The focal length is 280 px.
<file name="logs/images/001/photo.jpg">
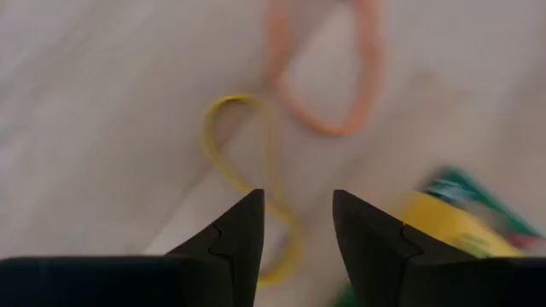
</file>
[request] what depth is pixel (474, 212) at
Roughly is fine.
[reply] ~0.14 meters.
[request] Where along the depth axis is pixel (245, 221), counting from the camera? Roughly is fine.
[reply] ~0.08 meters.
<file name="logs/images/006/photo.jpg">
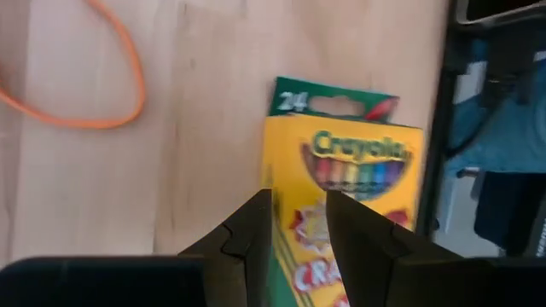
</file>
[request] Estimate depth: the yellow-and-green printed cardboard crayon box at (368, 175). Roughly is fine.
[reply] ~0.11 meters.
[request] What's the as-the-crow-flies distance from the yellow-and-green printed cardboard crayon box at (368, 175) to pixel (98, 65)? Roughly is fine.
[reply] ~0.11 meters.
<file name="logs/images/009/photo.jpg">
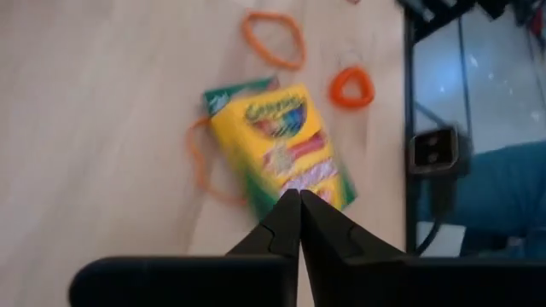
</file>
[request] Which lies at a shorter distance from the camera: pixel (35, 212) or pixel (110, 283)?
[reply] Pixel (110, 283).
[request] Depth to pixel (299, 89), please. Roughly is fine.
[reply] ~0.20 meters.
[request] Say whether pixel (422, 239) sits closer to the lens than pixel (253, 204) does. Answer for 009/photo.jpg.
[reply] Nope.
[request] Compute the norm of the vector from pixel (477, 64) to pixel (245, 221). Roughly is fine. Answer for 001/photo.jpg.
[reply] ~0.13 meters.
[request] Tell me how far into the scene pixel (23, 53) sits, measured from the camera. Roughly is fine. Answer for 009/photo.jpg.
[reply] ~0.15 meters.
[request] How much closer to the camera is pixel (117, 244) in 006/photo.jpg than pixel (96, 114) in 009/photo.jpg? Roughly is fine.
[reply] 0.05 meters.
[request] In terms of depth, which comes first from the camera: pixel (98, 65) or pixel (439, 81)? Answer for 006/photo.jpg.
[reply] Pixel (98, 65).
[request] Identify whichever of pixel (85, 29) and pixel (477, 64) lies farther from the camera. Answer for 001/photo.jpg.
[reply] Pixel (477, 64).
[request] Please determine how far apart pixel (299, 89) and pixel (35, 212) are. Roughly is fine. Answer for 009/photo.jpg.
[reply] ~0.17 meters.
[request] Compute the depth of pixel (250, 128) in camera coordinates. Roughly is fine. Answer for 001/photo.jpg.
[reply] ~0.12 meters.
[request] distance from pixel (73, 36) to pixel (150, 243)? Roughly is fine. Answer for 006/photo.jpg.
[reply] ~0.08 meters.
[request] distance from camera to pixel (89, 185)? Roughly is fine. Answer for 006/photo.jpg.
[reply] ~0.10 meters.
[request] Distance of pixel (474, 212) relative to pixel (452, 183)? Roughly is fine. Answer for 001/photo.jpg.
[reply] ~0.02 meters.
